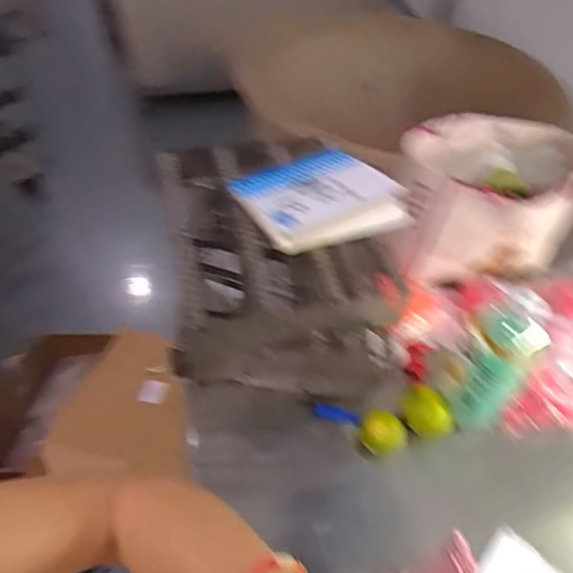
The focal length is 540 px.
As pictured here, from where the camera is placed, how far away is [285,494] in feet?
2.688

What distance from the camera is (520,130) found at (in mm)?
912

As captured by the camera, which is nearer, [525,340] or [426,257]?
[525,340]

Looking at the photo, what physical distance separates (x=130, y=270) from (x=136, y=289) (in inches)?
4.08

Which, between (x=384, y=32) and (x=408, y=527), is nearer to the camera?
(x=408, y=527)

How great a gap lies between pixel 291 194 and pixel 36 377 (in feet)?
2.729

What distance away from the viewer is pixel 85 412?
1.056 m

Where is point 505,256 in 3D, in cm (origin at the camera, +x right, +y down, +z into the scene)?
(35.0, -4.8, 87.3)

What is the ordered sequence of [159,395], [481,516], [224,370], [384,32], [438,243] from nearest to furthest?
[224,370] < [481,516] < [438,243] < [159,395] < [384,32]

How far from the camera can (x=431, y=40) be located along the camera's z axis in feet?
5.221

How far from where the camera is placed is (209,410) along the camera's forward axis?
0.738 m

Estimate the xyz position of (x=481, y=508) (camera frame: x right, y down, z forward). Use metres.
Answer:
(0.271, 0.308, 0.750)

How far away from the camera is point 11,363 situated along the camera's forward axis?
1103 millimetres

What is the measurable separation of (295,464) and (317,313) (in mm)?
343

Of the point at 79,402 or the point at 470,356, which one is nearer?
the point at 470,356

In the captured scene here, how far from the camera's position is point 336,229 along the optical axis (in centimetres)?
63.1

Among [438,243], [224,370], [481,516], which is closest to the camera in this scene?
[224,370]

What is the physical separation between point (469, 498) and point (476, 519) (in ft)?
0.092

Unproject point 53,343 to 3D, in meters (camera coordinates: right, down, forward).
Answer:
(-0.501, 0.122, 1.173)

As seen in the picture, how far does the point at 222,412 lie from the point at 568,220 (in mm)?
601

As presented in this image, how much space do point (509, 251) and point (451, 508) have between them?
15.80 inches

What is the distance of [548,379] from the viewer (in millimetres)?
755

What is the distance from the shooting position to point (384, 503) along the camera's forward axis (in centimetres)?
79.2
